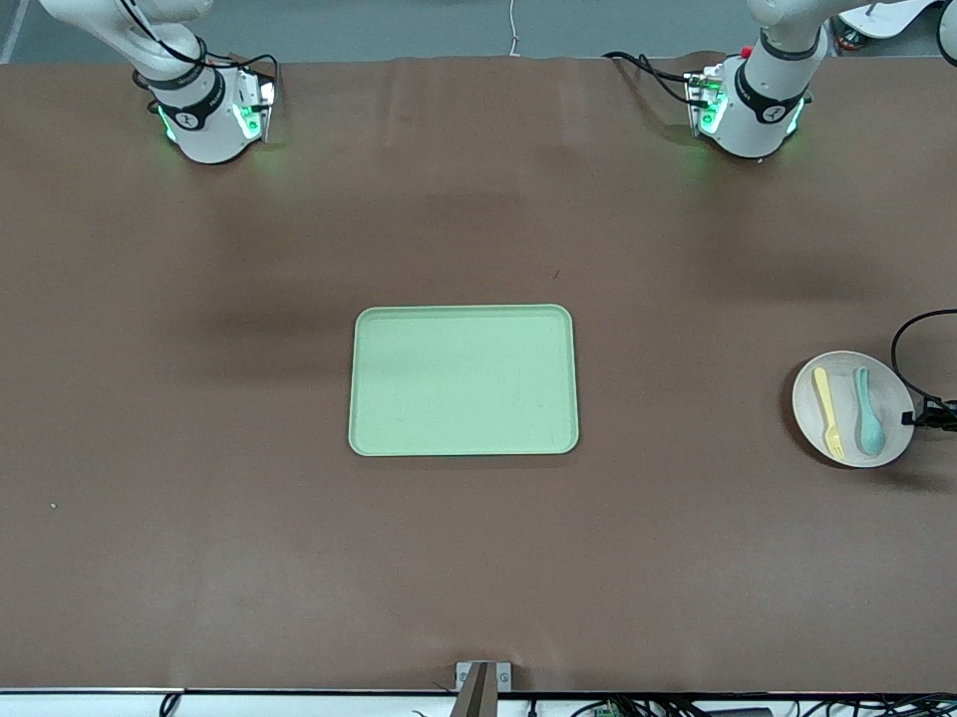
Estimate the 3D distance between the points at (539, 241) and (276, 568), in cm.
72.6
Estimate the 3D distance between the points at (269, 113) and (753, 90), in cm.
93.1
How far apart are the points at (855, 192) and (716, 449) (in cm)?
59.8
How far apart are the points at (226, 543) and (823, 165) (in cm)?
128.7
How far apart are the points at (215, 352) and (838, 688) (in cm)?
112.5
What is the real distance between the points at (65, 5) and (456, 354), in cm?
78.2
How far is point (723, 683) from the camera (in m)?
0.959
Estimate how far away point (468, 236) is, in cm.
123.9
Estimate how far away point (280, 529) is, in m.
1.053
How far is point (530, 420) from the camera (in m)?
1.104
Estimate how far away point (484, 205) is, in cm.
125.4
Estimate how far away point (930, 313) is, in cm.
116.8
